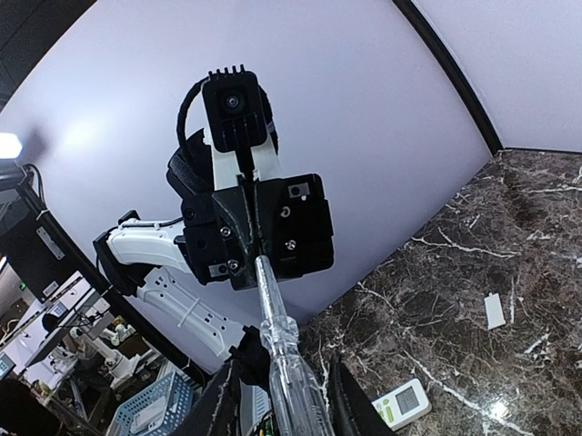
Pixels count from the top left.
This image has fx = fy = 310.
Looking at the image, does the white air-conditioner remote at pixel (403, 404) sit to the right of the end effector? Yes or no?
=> yes
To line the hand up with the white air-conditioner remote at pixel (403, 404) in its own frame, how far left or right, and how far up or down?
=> Move 15.8 centimeters right and 27.8 centimeters down.
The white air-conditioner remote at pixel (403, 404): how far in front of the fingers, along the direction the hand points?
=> Roughly 13.8 centimeters ahead of the tips.
